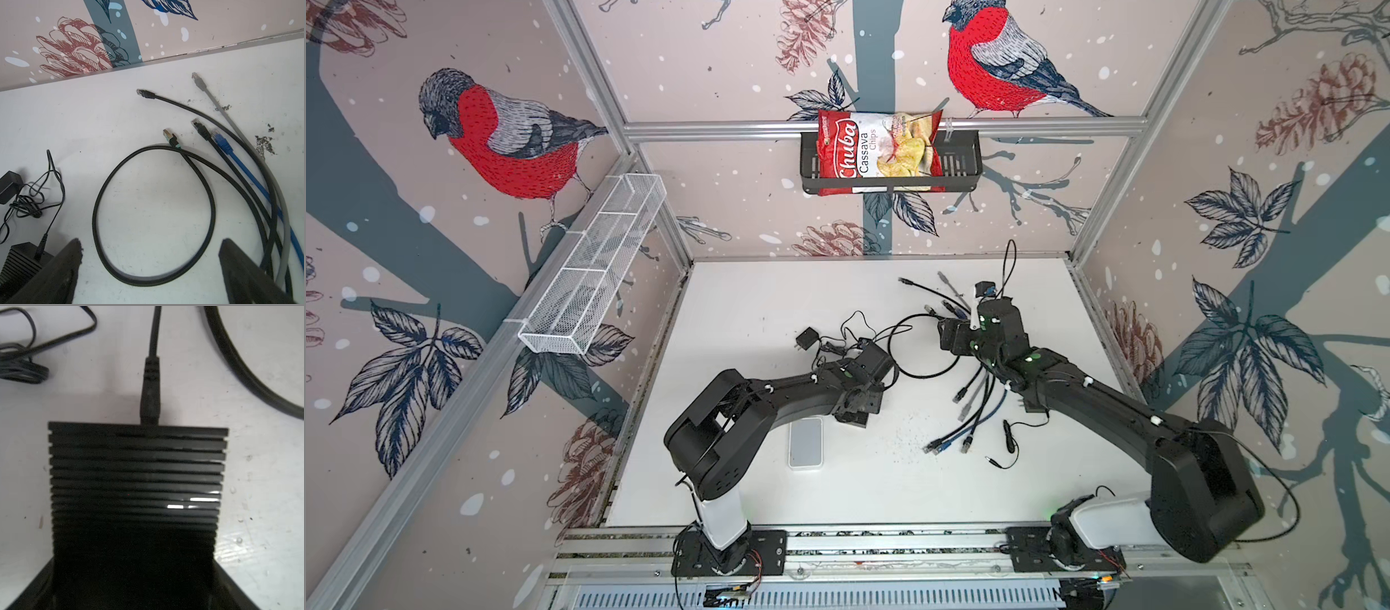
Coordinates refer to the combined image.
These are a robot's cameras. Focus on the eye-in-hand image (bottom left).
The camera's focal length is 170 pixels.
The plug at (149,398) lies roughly 0.08 meters from the fingertips.
